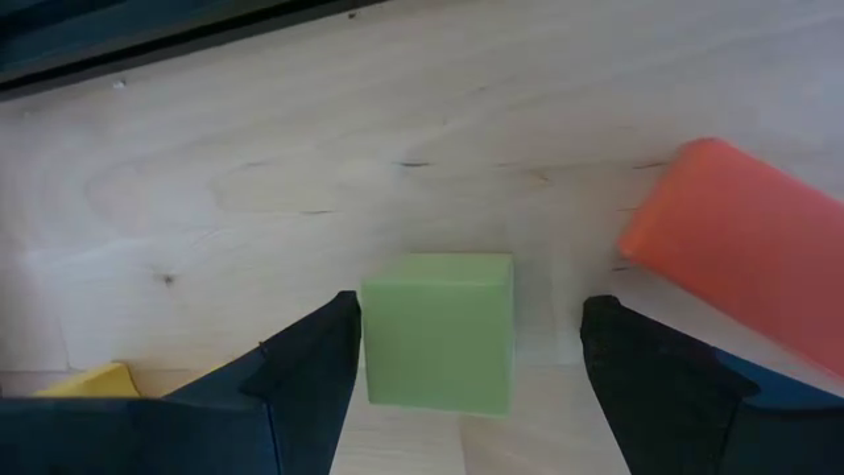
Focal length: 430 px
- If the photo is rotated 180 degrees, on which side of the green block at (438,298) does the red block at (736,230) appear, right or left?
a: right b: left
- b: left
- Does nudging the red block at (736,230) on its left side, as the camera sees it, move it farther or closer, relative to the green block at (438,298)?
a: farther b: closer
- a: farther
